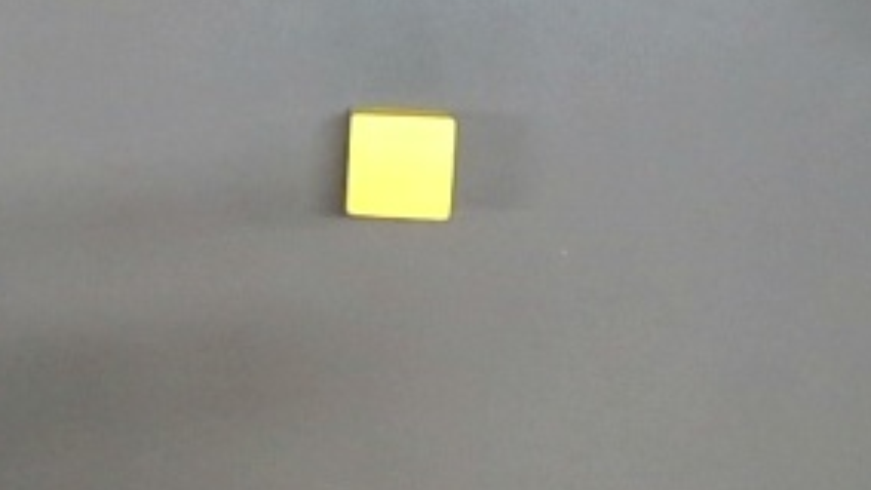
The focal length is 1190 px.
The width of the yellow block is 54 millimetres.
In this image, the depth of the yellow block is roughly 563 millimetres.
